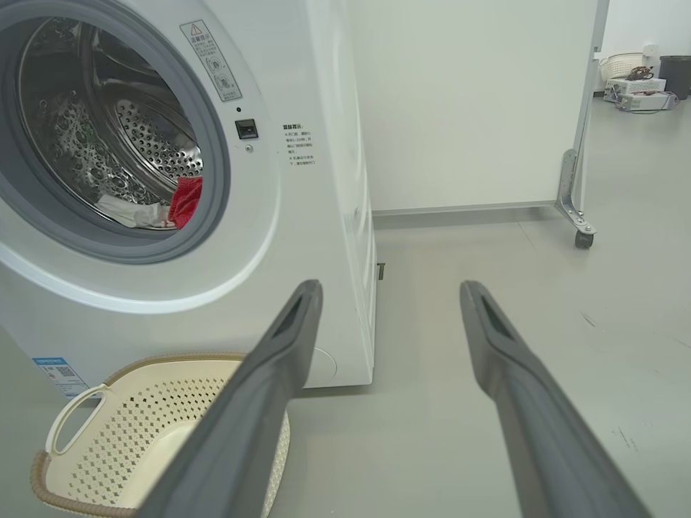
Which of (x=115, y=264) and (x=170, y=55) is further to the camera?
(x=115, y=264)

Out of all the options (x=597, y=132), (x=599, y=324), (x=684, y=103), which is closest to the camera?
(x=599, y=324)

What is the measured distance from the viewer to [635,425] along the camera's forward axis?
47.2 centimetres

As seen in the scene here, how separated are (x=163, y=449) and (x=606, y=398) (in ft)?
2.27

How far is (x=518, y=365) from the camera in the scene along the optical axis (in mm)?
70

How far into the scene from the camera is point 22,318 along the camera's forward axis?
21.54 inches

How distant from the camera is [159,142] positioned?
69.5cm

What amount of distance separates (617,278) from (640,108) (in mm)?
2127

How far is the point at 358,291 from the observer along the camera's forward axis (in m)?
0.50

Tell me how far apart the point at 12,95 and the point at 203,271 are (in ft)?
1.03

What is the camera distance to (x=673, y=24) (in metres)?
2.17

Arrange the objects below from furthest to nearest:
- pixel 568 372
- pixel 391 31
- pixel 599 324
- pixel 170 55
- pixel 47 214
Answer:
1. pixel 391 31
2. pixel 599 324
3. pixel 568 372
4. pixel 47 214
5. pixel 170 55

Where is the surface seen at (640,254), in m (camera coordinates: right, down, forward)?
(0.734, -0.011, 0.810)

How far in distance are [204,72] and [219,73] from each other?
0.63 inches

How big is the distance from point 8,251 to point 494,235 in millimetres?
1006

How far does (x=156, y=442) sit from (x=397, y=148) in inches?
32.63

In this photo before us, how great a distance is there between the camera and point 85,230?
0.51 m

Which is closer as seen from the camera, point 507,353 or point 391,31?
point 507,353

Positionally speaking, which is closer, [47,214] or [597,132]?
[47,214]

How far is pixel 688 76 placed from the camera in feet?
7.03

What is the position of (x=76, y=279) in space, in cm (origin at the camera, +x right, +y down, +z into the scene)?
(-37.9, 2.9, 52.5)

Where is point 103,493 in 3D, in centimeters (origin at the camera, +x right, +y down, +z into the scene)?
(-32.0, 31.1, 48.0)

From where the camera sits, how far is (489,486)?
1.445 feet
